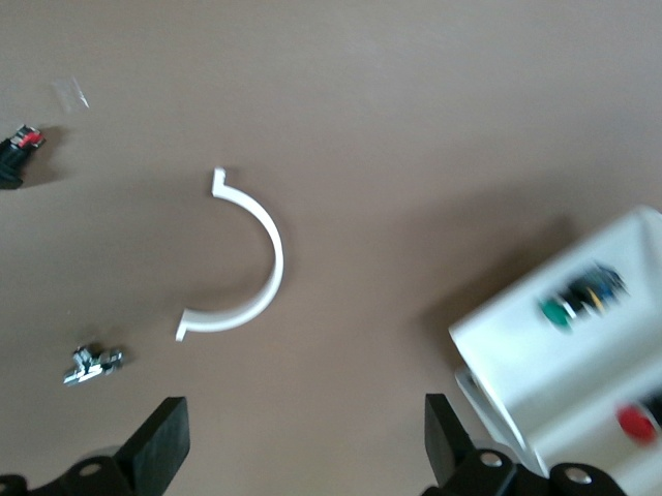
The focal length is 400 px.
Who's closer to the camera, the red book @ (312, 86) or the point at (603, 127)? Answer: Not in the image.
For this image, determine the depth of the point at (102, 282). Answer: ~42.7 cm.
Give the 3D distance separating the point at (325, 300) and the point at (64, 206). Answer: ~29.0 cm.
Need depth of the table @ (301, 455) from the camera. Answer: ~54.6 cm.
